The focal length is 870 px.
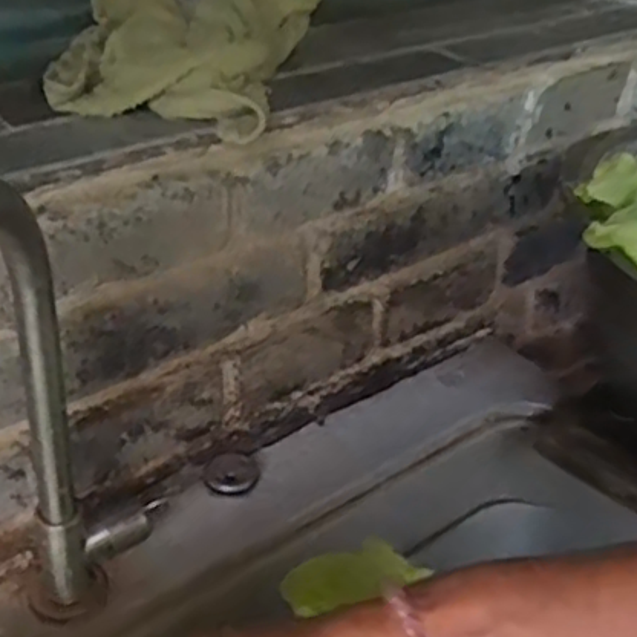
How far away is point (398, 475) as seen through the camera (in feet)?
2.00

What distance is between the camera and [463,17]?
2.086ft

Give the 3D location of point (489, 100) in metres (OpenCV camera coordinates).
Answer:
(0.115, -0.147, 0.586)

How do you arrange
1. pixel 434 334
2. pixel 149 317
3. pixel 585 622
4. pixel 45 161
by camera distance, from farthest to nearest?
1. pixel 434 334
2. pixel 149 317
3. pixel 45 161
4. pixel 585 622

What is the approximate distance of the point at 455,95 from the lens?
0.56m

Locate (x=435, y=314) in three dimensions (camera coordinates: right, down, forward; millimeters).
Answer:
(91, -3, 673)

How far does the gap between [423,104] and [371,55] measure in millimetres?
51

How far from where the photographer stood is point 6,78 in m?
0.48

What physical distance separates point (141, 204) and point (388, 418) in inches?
10.50

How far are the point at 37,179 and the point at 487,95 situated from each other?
30.8cm

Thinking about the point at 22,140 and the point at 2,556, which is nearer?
the point at 22,140

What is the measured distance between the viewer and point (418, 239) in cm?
61.7

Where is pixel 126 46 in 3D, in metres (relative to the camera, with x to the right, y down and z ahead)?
(-0.105, -0.149, 0.484)

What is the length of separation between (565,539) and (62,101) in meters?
0.51

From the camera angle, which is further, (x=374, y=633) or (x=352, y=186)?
(x=352, y=186)

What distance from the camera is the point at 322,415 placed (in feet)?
2.09

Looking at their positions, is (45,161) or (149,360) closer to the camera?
(45,161)

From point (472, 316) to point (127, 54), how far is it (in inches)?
13.95

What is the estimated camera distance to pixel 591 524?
67.5 cm

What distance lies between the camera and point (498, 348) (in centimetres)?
72.1

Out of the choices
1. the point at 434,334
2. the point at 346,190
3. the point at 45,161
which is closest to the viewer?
the point at 45,161

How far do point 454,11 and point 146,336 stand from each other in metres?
0.33

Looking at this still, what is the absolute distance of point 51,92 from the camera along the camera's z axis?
1.519 ft
